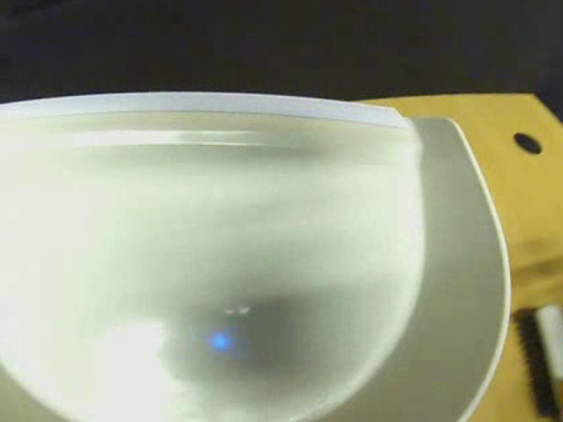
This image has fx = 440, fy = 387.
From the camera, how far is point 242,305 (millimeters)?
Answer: I'd say 134 mm.
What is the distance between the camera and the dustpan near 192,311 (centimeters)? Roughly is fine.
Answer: Close to 13 cm.
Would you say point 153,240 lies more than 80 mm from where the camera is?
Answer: Yep
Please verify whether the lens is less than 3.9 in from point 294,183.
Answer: Nope
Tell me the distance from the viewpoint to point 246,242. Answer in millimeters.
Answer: I'd estimate 140 mm.
